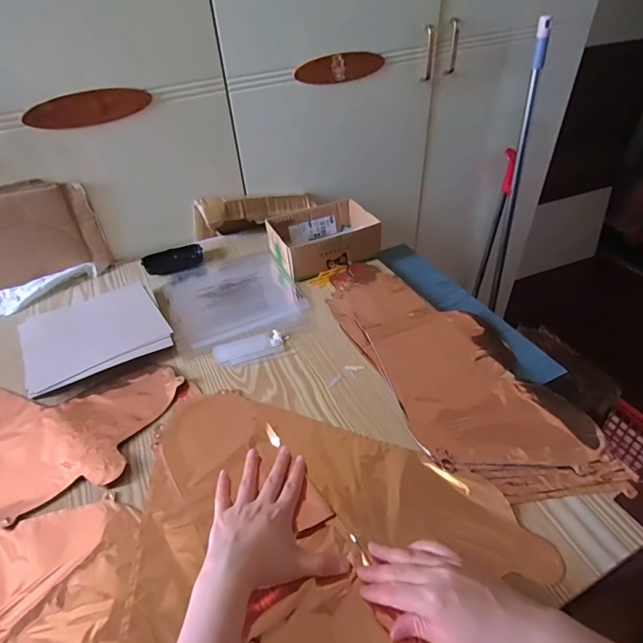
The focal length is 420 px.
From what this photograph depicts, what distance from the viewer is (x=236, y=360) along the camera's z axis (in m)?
0.616

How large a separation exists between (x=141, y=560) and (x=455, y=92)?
3.933 feet

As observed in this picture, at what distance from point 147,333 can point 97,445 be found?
18.9cm

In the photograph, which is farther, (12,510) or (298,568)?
(12,510)

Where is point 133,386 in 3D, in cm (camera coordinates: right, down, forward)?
(-26.2, 9.1, 58.7)

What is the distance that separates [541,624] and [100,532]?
16.32 inches

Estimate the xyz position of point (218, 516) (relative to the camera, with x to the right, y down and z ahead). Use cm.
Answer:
(-10.6, 20.0, 43.6)

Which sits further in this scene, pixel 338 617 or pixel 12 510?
pixel 12 510

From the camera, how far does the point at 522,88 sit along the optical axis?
1014mm

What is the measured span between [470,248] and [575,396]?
24.67 inches

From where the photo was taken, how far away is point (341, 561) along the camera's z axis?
40.6 cm

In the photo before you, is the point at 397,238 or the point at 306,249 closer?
the point at 306,249

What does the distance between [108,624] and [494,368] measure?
0.523 m

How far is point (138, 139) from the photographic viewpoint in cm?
75.9

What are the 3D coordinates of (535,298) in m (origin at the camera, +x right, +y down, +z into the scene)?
(1.173, -0.127, 2.324)

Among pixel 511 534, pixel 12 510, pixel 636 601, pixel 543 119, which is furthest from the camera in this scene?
pixel 543 119

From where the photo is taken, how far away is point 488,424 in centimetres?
51.7

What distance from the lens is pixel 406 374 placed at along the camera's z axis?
0.580m

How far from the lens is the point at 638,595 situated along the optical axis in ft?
2.298

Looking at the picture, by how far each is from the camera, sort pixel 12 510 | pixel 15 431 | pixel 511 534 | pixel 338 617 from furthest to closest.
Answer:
pixel 15 431, pixel 12 510, pixel 511 534, pixel 338 617

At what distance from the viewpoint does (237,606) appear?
344 mm

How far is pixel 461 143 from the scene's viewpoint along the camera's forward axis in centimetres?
118.1

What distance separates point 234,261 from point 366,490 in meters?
0.543
